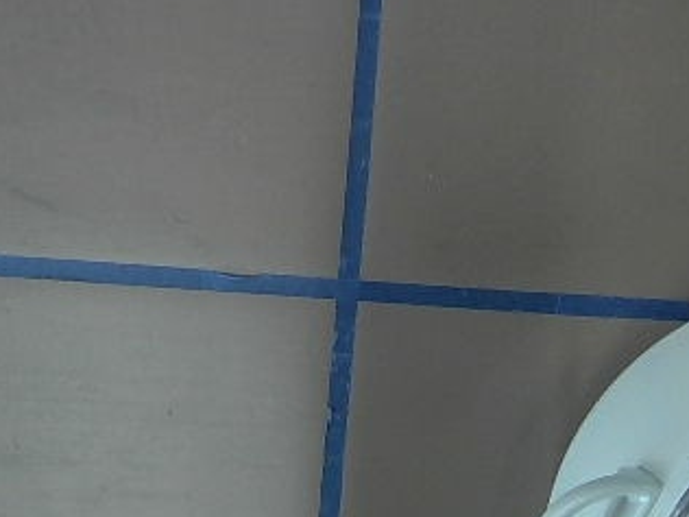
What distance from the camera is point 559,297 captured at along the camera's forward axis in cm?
47.2

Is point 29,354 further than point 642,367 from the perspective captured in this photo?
Yes

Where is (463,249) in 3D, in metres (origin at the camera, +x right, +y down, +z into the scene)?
(0.055, -0.004, 0.468)

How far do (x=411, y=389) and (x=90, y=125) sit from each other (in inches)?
7.48

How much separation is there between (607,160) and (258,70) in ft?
0.533

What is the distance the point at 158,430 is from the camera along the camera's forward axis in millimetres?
470

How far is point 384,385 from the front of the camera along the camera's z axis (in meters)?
0.472

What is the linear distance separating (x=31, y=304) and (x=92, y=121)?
0.290 feet

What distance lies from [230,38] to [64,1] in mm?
74

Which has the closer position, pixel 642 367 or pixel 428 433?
pixel 642 367

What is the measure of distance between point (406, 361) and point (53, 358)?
0.165 metres

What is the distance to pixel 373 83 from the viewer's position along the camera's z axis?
0.460 m

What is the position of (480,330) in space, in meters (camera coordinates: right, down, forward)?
(0.064, 0.034, 0.472)

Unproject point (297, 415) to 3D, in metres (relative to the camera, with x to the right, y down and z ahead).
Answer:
(-0.022, 0.074, 0.472)

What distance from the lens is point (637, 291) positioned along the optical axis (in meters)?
0.473

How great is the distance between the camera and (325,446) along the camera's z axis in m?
0.474

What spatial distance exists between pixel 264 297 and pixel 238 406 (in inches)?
2.10

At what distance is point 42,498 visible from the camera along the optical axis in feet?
1.543

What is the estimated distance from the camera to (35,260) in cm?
46.0

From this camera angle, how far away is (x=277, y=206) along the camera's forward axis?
1.518 feet
